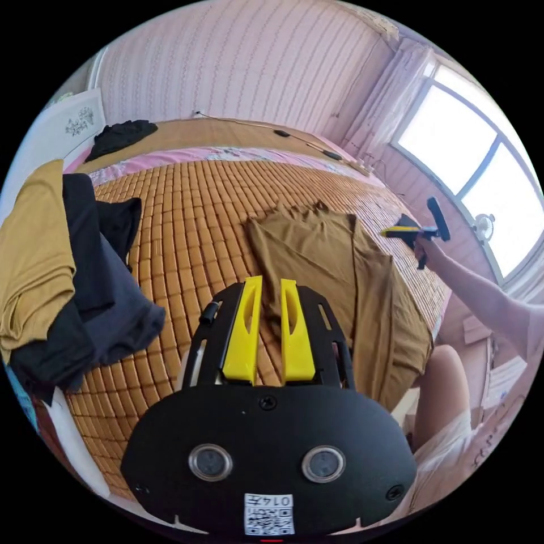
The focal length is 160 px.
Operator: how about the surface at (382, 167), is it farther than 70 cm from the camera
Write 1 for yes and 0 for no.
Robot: 1
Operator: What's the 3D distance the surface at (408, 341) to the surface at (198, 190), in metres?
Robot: 0.63 m.
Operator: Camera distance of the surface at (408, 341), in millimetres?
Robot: 285 mm.
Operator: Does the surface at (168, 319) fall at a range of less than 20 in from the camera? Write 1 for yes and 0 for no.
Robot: 1
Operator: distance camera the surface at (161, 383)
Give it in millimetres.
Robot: 143 mm.
